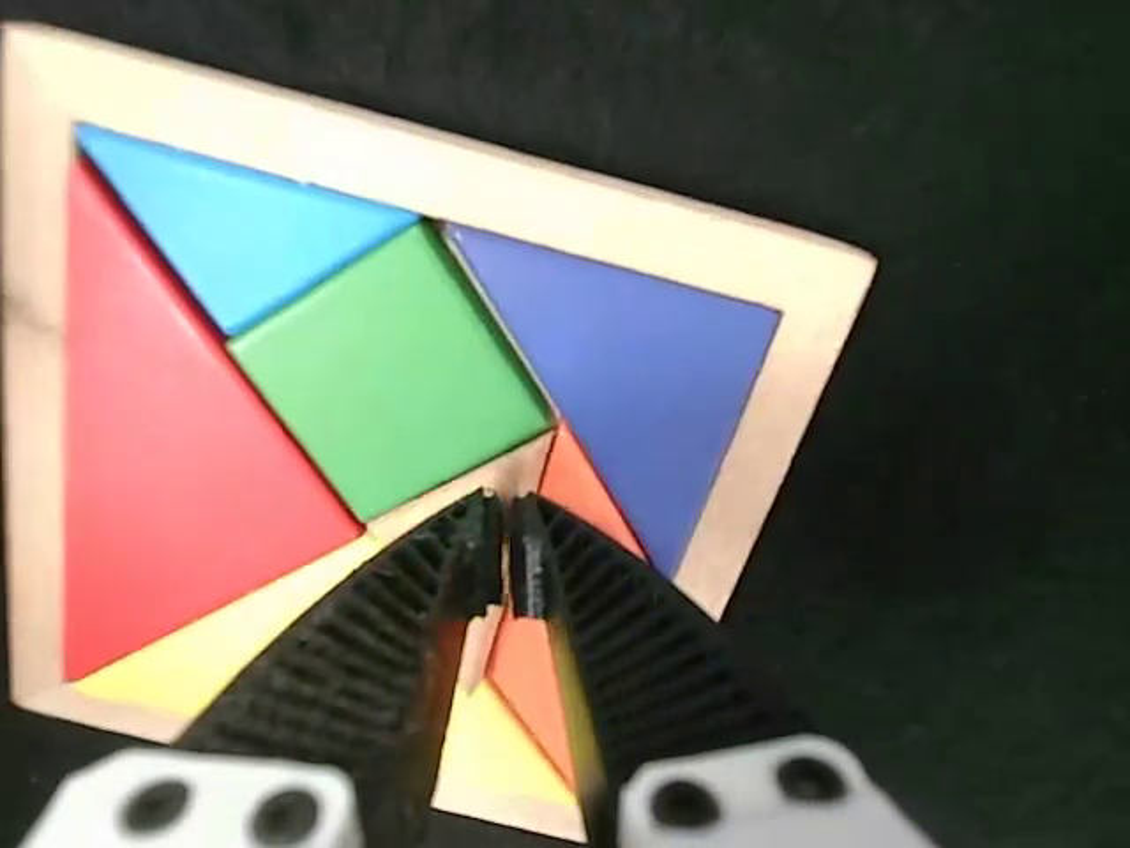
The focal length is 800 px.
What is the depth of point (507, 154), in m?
0.114
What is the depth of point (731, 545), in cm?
13.6
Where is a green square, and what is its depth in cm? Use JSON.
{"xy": [391, 371], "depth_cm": 12.4}
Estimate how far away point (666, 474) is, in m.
0.131
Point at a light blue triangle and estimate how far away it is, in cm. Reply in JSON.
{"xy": [232, 212], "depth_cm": 11.7}
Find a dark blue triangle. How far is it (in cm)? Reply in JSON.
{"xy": [618, 354], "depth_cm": 12.3}
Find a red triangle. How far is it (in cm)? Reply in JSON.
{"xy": [161, 426], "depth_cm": 13.0}
